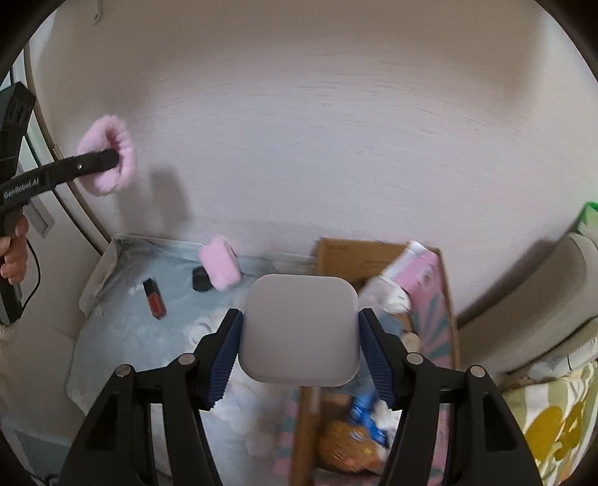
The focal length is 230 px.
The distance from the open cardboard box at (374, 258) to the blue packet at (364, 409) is 206 millimeters.
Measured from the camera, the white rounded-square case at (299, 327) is 105 millimeters away.
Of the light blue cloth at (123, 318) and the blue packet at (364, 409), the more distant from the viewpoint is the light blue cloth.
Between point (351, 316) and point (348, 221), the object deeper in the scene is point (348, 221).
